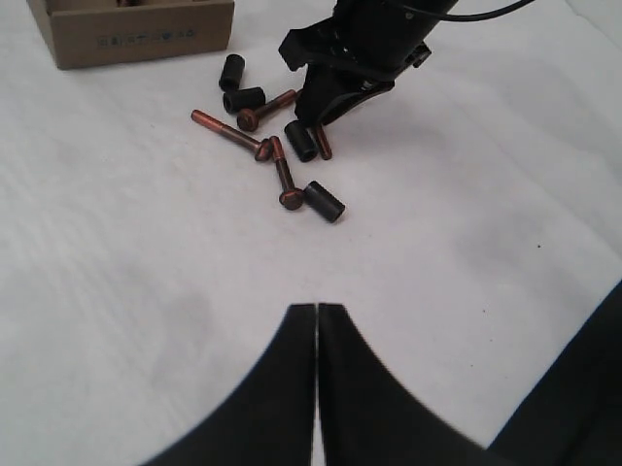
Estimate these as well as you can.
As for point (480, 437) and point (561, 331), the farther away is point (561, 331).
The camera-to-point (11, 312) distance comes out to 0.286 m.
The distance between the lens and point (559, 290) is 0.418 m.
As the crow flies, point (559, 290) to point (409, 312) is 0.150 m.
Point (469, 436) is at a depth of 0.323 m.
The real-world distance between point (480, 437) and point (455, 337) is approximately 0.068 m.
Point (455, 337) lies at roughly 0.362 m from the camera.
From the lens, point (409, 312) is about 0.364 m away.
